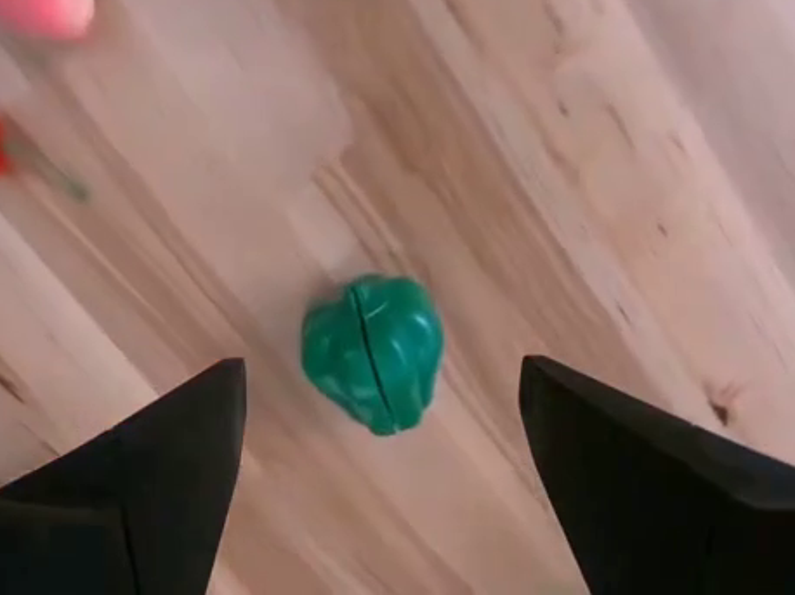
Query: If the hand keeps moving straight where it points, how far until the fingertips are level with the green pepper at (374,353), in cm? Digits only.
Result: 6.0
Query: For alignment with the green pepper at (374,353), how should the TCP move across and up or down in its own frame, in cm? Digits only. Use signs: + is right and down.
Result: [0.1, 2.6]
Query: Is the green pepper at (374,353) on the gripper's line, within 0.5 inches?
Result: No.
